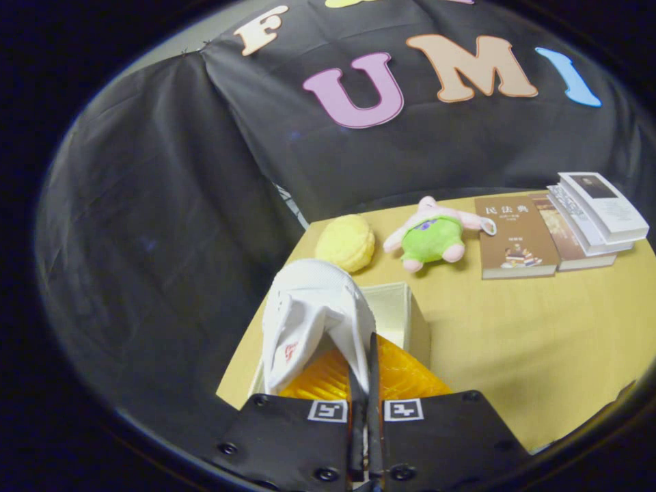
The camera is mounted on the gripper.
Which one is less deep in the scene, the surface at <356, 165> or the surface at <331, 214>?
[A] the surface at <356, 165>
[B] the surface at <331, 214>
A
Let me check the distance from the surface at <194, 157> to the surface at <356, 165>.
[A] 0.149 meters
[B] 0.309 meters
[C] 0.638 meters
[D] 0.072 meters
C
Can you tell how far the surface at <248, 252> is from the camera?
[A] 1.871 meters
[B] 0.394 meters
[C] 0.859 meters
C
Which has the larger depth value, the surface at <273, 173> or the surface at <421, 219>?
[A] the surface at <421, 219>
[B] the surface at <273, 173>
B
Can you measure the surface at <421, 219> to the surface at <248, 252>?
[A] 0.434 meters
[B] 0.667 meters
B
